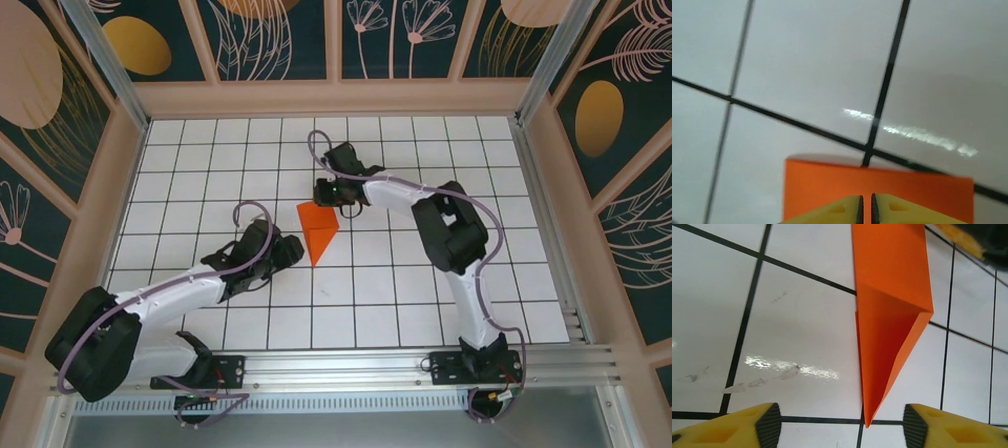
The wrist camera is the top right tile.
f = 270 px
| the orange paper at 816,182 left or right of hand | left |
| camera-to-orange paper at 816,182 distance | 135 mm |
